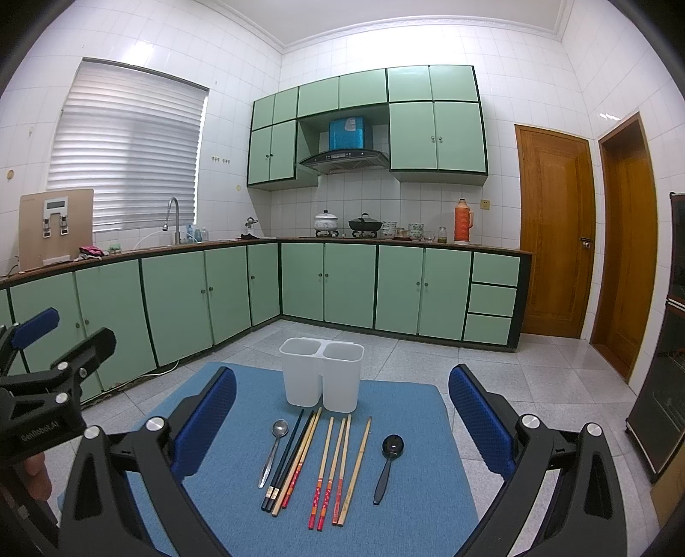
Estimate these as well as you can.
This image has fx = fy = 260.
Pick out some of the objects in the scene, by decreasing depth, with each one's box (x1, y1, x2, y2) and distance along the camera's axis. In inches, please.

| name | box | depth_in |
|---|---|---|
| white cooking pot | [314, 210, 338, 232] | 93.4 |
| range hood | [300, 148, 390, 174] | 82.8 |
| orange thermos | [454, 198, 474, 244] | 68.6 |
| metal spoon | [259, 419, 288, 488] | 16.1 |
| black spoon | [373, 434, 404, 505] | 14.2 |

